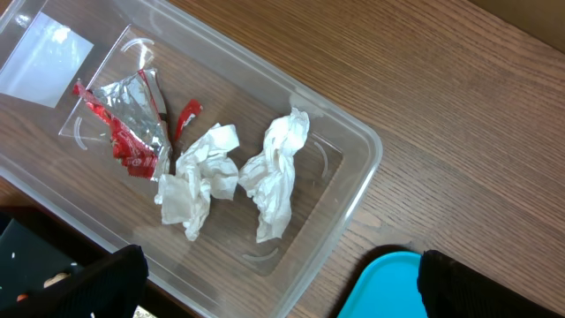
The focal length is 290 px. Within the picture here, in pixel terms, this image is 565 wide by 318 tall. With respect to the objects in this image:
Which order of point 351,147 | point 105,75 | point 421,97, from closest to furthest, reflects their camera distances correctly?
1. point 351,147
2. point 421,97
3. point 105,75

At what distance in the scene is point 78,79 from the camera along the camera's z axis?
0.327 metres

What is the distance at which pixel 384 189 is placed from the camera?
1.006ft

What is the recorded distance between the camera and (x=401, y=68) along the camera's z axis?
0.312 meters

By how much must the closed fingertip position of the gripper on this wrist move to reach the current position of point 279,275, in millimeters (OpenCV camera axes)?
(-4, 91, 214)

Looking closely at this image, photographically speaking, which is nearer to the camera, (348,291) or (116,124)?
(116,124)

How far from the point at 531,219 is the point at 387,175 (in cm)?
15.5

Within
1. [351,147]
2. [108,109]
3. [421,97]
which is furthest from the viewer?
[421,97]

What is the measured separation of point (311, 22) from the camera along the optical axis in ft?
1.048

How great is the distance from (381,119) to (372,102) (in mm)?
21

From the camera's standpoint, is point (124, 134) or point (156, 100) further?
point (156, 100)

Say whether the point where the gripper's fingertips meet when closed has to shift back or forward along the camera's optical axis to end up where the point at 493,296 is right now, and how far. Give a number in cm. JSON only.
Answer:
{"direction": "back", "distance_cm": 3.1}

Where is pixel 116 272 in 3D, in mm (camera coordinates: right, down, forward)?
(-46, 31, 78)

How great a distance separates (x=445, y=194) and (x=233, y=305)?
0.257 meters

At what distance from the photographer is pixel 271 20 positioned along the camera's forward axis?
32.2cm

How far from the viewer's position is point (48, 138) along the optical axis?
332mm

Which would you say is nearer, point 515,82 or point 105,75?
point 515,82

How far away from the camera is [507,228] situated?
298mm

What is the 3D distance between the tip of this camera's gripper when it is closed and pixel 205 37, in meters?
0.199

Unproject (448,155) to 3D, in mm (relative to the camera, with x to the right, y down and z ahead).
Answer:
(176, -5, 305)

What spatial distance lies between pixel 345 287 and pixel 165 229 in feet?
0.679

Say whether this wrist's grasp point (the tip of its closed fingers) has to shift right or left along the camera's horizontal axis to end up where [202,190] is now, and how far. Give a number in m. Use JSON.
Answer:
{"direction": "left", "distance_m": 0.080}

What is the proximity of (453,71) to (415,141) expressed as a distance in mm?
88

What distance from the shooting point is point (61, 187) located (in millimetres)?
328

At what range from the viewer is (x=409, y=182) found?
0.306 meters

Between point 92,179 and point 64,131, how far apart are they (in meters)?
0.067

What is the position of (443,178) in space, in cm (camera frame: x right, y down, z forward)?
(17.0, 2.0, 30.4)
